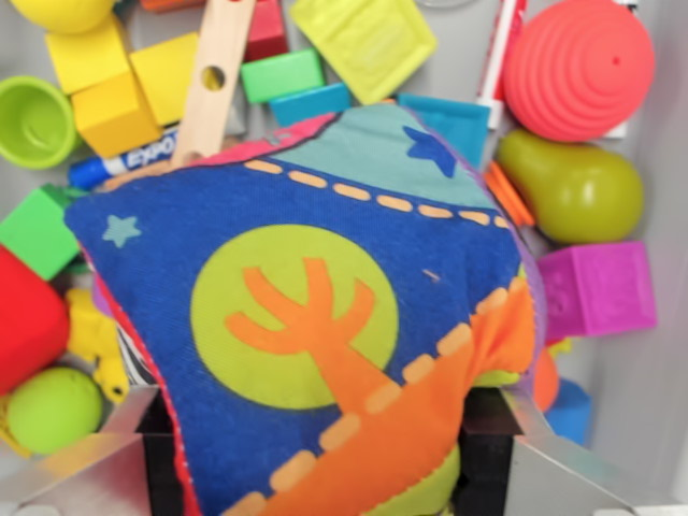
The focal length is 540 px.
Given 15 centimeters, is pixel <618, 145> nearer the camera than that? no
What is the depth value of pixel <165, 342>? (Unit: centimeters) 7.8
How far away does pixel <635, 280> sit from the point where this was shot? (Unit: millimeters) 346
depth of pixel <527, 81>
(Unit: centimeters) 31.6
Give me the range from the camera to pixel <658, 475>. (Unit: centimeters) 35.2
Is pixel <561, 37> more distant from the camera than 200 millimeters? yes
